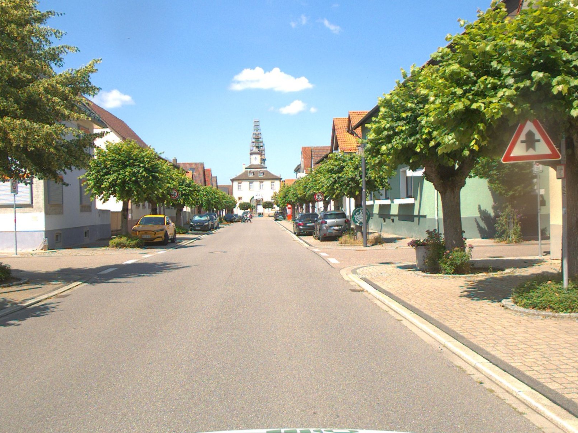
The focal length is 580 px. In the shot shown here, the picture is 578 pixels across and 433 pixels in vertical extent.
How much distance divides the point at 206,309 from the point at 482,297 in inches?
188

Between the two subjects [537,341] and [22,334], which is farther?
[22,334]

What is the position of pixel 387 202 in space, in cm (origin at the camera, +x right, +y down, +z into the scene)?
(599, -81, 3540)

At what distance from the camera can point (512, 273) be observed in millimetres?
13250

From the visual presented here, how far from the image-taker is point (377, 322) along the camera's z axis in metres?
8.51

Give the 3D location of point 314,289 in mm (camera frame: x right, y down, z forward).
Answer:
(522, 1452, 12107)

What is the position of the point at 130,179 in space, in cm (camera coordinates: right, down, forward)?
(-743, -165, 2730)

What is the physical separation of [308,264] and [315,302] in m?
7.01

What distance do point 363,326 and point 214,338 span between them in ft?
7.28

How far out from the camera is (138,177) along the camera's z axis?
2732 cm

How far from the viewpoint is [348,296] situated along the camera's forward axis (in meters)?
11.3

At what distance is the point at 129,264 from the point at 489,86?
44.6 feet

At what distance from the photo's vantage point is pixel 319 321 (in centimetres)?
845

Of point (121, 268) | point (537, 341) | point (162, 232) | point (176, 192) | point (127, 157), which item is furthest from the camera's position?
point (176, 192)

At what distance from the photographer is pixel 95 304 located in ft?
35.0

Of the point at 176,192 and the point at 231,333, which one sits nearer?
the point at 231,333

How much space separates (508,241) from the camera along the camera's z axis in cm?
2504

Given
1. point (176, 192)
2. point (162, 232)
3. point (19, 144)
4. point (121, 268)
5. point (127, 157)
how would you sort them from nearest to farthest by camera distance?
point (19, 144) → point (121, 268) → point (127, 157) → point (162, 232) → point (176, 192)

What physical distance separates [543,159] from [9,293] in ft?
34.8

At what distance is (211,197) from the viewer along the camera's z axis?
6549cm

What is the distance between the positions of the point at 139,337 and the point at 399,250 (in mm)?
16772

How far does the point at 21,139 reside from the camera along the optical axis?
12.1 metres
